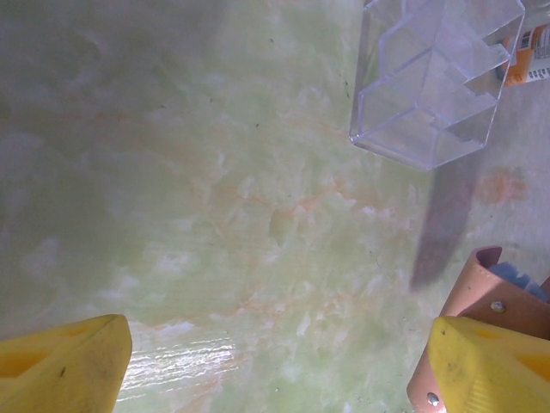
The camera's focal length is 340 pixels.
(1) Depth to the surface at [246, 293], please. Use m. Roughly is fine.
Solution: 0.18 m
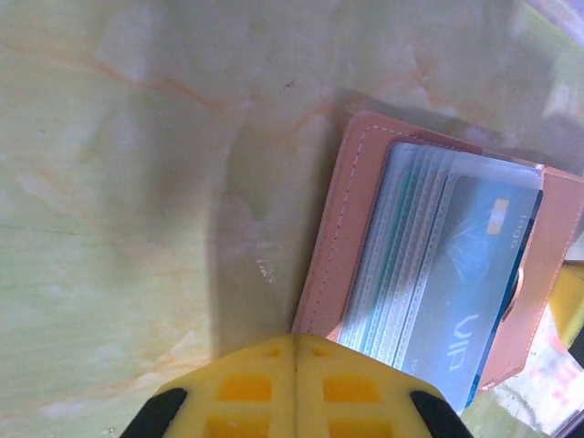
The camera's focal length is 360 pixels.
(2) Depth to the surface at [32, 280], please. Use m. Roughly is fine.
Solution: 0.06 m
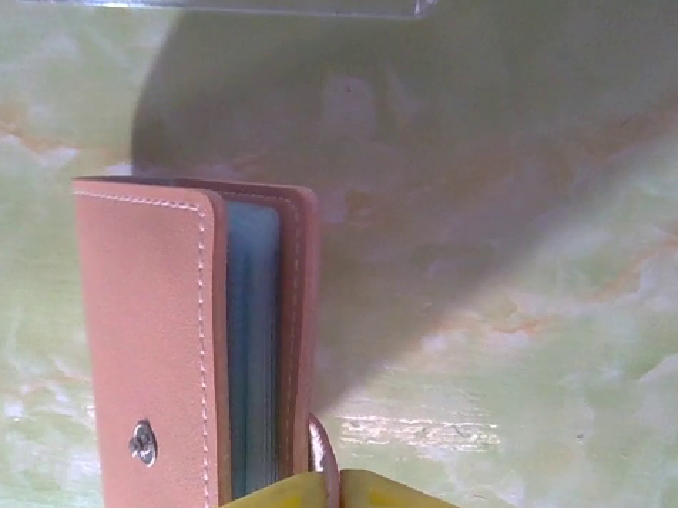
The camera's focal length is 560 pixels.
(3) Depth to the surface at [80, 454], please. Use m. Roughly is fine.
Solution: 0.16 m
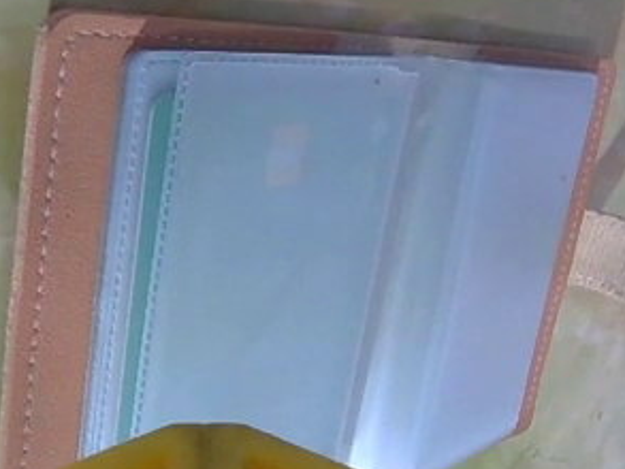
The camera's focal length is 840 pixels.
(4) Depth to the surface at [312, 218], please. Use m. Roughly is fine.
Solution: 0.15 m
